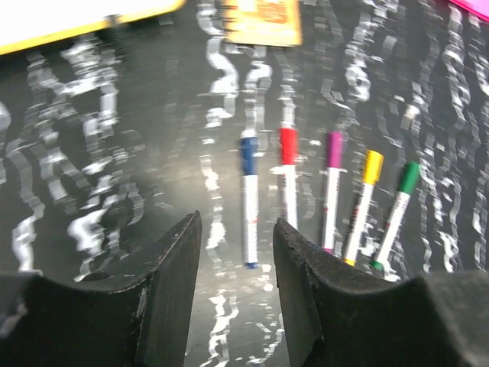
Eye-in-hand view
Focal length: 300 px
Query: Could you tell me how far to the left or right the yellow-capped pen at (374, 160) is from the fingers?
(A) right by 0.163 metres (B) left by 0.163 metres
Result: (A) right by 0.163 metres
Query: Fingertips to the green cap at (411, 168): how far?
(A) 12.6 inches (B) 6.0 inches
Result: (A) 12.6 inches
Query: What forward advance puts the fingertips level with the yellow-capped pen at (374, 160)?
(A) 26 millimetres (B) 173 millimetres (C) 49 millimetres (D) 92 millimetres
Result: (B) 173 millimetres
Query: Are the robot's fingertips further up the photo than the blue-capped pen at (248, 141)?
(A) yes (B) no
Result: (B) no
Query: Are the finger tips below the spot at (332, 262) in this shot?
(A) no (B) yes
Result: (A) no
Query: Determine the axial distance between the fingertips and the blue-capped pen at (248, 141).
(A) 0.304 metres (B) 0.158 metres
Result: (B) 0.158 metres
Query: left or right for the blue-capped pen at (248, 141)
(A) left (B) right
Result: (B) right
